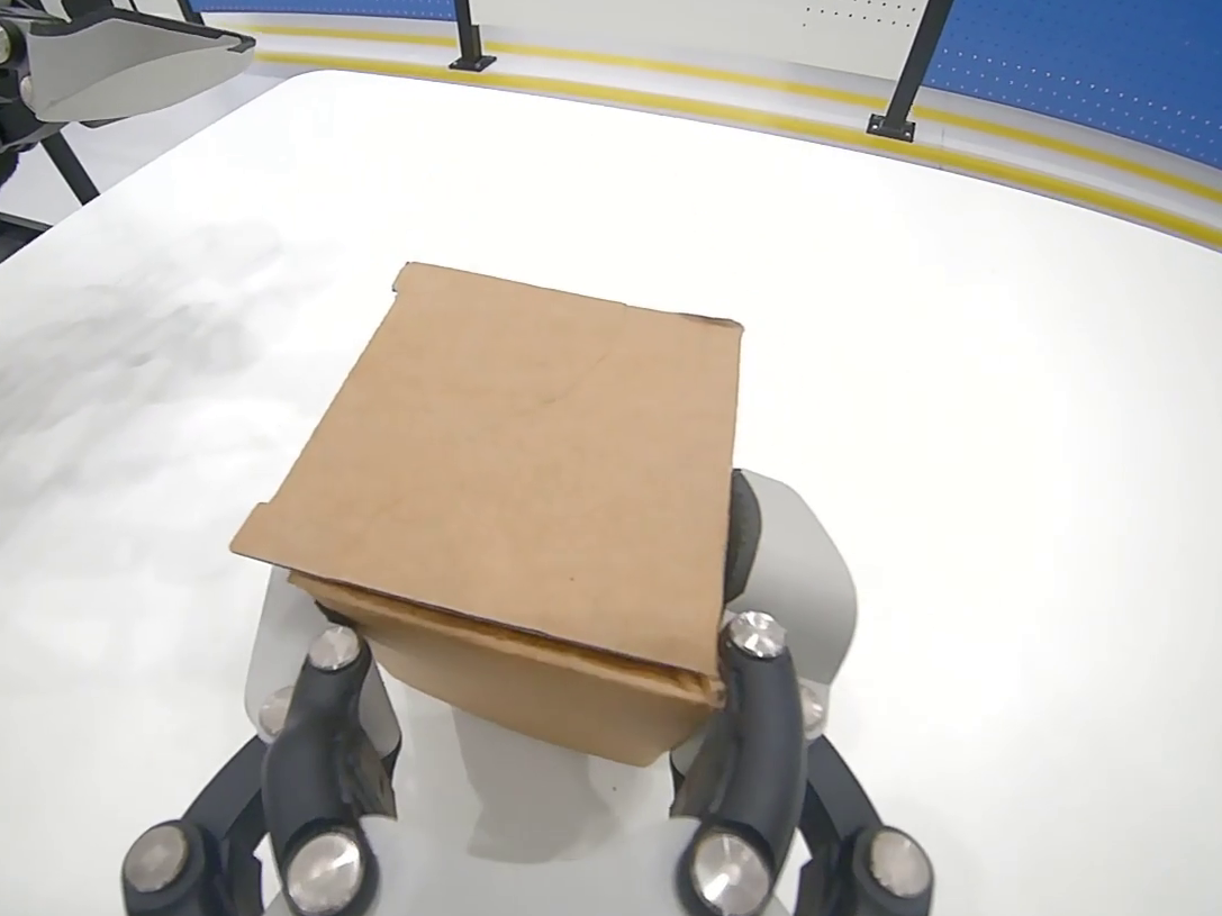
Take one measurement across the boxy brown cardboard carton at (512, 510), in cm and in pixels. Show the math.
Physical span ≈ 7.6 cm
Opposite edges: (291, 469), (724, 551)
Span in pixels = √((724 − 291)² + (551 − 469)²) = 441 px
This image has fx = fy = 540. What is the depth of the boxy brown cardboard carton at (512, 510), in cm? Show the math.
Depth = focal length × physical span ÷ span in pixels = 540 × 7.6 ÷ 441 = 9.3 cm
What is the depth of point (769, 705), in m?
0.076
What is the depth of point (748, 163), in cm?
34.8
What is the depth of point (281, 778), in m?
0.069
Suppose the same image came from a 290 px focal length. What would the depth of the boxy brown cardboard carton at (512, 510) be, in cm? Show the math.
Depth = focal length × physical span ÷ span in pixels = 290 × 7.6 ÷ 441 = 5.0 cm
